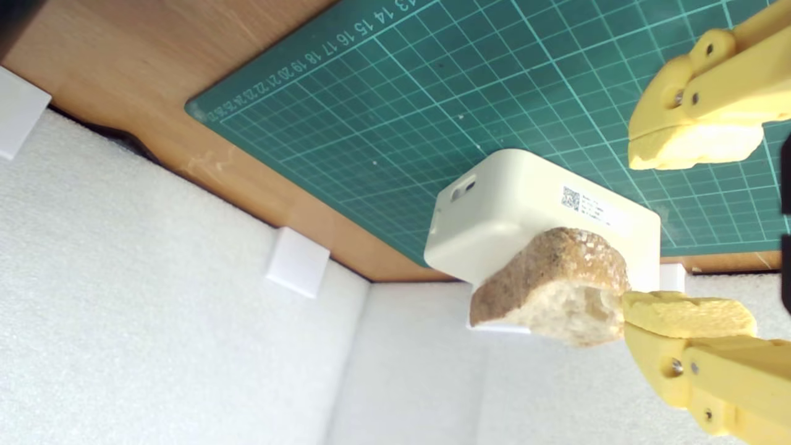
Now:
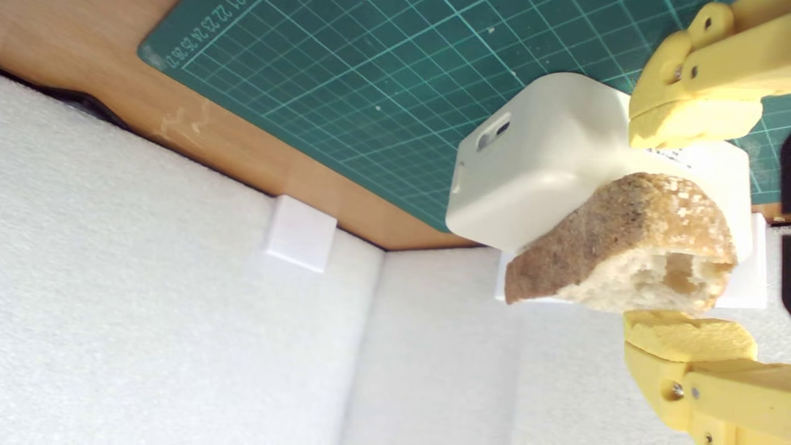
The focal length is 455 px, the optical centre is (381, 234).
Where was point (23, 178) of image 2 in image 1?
[67, 201]
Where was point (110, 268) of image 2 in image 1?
[133, 283]
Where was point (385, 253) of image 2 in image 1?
[371, 284]
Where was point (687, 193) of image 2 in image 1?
[593, 243]
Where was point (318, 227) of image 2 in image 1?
[313, 257]
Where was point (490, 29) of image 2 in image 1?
[460, 116]
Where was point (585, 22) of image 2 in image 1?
[527, 117]
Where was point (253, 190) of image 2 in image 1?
[259, 221]
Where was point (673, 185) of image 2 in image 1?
[584, 237]
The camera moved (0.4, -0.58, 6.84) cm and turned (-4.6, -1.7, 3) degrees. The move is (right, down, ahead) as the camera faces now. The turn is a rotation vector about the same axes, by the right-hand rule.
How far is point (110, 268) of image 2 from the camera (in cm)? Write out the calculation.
Match in image 1: (133, 283)
Lens distortion: small
With the camera's turn undone = (133, 283) rotated by (4.6, 1.7, -3) degrees = (154, 258)
Shift in x = 154 - 110 = 44 px
Pixels from centre = 154 - 381 = -227 px
Depth = (focal length * move right - pixels from centre * move ahead) / shift = (455 * 0.4 - (-227) * 6.84) / 44 = (182 - (-1552.68)) / 44 = 1734.68 / 44 = 39.4 cm
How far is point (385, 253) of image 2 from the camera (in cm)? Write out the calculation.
Match in image 1: (371, 284)
Lens distortion: small
With the camera's turn undone = (371, 284) rotated by (4.6, 1.7, -3) degrees = (386, 247)
Shift in y = 247 - 253 = -6 px, too small to triangulate
Depth ≈ 62.2 cm
